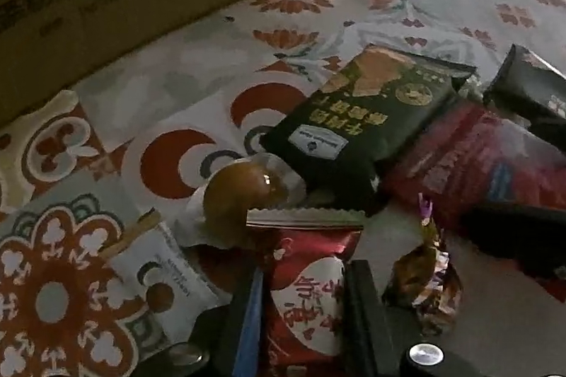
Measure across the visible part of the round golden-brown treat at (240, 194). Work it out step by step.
Actual size ~ 2.7 cm
Endpoints: (208, 227), (266, 170)
Size in the image = sqrt((266 - 208)**2 + (227 - 170)**2) = 81 px
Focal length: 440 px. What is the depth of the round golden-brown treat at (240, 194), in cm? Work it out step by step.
Distance = focal length * actual size / size in the image = 440 * 2.7 / 81 = 14.7 cm
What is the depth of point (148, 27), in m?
0.208
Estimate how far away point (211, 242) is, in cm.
13.7
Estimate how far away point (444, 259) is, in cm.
11.6
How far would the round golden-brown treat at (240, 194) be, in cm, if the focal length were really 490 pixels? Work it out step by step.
Distance = focal length * actual size / size in the image = 490 * 2.7 / 81 = 16.3 cm
